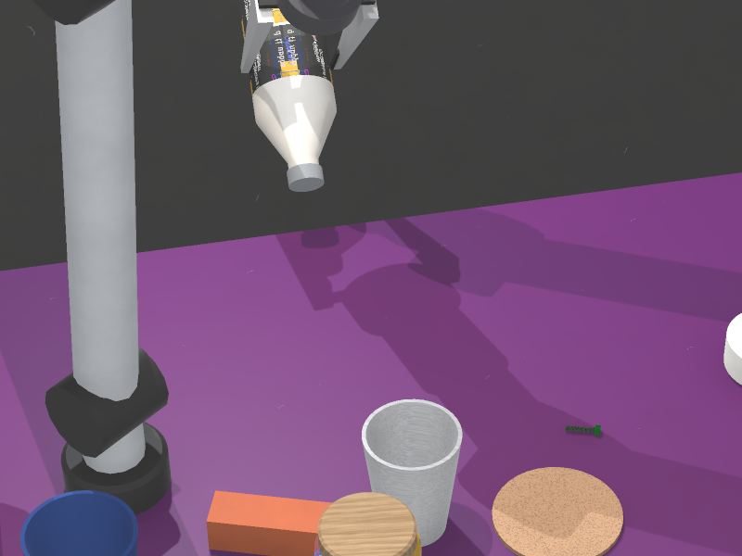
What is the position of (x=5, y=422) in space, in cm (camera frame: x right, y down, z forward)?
(-28.8, 11.3, 170.6)

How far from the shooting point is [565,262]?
6.041ft

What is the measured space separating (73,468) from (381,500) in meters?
0.282

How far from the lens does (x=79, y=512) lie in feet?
4.960

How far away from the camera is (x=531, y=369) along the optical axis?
1742 mm

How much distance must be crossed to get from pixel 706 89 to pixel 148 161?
1.892ft

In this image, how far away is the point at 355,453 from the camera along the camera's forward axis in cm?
167.3

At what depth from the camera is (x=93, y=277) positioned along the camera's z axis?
58.05 inches

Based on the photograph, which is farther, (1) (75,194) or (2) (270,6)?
(2) (270,6)

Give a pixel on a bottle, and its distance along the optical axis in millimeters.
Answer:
[293, 97], 1803 millimeters

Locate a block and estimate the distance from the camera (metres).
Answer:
(263, 524), 1.578 metres

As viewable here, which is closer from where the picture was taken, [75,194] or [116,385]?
[75,194]

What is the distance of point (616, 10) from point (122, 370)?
80.4 cm

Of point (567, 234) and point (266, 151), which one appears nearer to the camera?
point (567, 234)

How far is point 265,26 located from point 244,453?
0.341 metres

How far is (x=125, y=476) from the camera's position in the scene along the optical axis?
1.610 meters

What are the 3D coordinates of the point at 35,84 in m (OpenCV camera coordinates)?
(-0.321, -0.185, 2.075)

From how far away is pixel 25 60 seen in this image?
6.742ft

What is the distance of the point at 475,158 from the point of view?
2235 millimetres
